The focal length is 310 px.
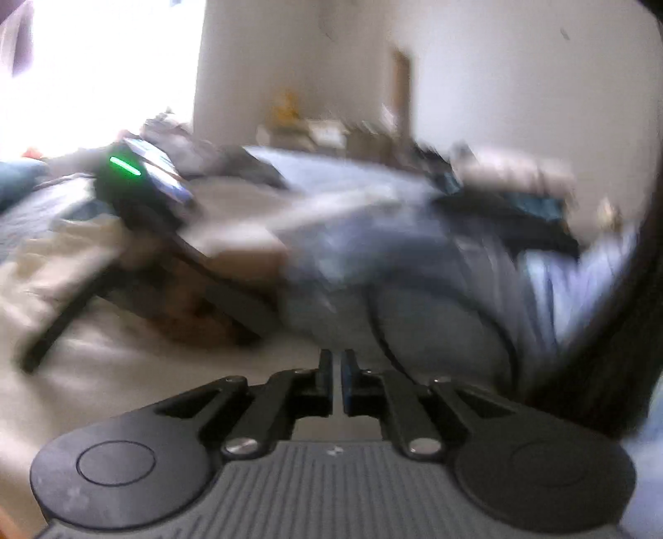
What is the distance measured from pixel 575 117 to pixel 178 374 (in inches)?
76.17

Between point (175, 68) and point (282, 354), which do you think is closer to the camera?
point (282, 354)

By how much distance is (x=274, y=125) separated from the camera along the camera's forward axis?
216.4 cm

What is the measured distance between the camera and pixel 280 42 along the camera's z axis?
6.166 feet

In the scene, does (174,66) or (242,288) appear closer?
(242,288)

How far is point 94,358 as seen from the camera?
17.6cm

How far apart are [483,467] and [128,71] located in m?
3.017

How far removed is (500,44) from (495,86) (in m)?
0.304

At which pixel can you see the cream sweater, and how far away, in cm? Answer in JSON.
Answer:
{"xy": [124, 373], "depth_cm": 17.4}

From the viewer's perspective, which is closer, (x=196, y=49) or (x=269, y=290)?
(x=269, y=290)

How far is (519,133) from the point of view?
1386 millimetres

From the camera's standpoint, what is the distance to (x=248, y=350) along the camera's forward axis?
21.2 centimetres

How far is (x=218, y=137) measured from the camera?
197.3cm

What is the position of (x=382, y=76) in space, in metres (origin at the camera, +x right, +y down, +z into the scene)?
(0.351, -1.539, 1.889)

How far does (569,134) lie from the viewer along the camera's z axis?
3.807ft

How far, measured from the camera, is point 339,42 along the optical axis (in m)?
2.015

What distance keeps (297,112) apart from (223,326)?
2.322 meters

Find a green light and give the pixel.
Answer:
(124,167)

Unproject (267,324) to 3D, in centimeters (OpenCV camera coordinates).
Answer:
(-4.9, 2.9, 21.9)

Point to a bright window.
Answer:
(104, 62)
